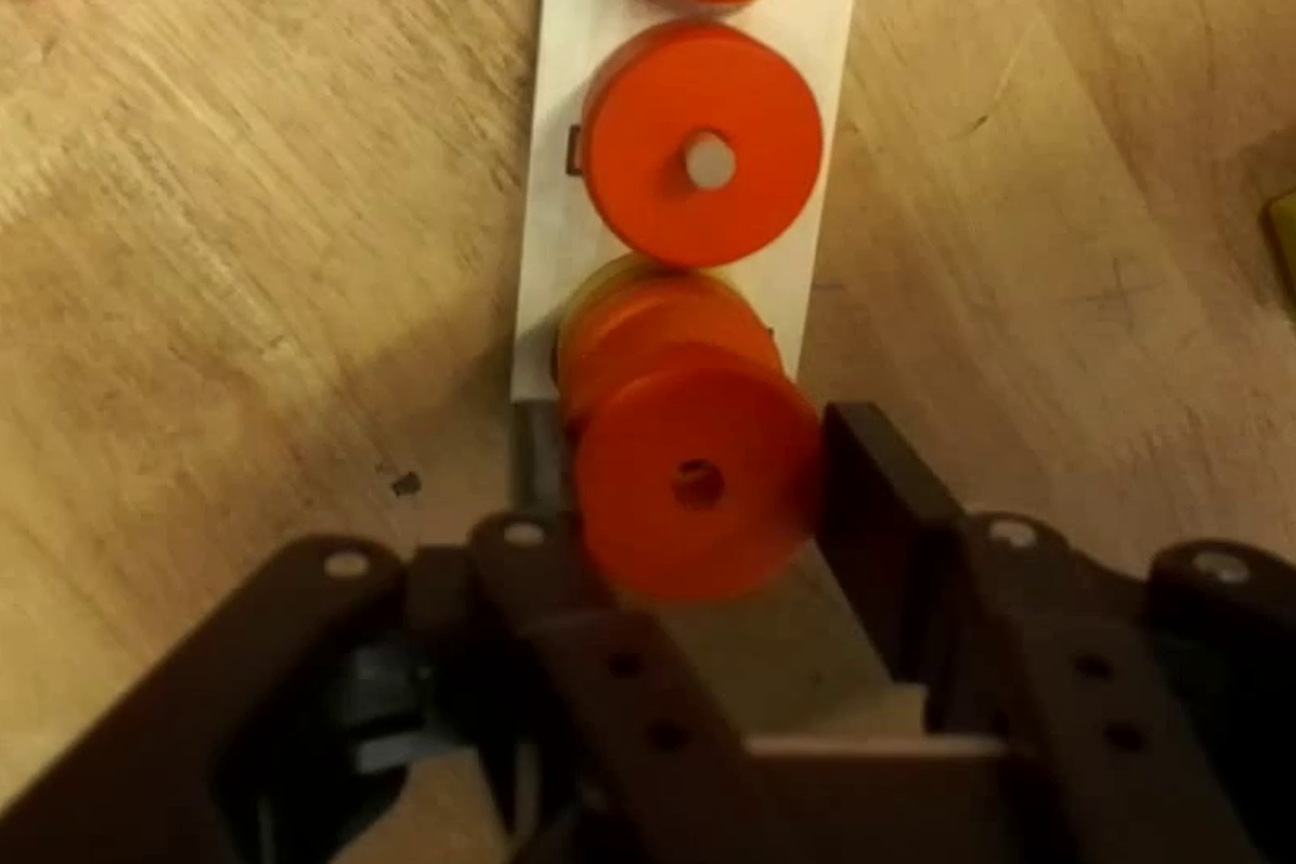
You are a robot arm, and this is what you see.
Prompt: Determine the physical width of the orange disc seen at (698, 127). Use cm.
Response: 3.8 cm.

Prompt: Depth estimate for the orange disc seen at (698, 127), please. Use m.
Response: 0.185 m.

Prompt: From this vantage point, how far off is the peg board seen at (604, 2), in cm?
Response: 20.5 cm.

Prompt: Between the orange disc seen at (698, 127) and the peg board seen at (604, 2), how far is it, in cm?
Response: 3.5 cm.

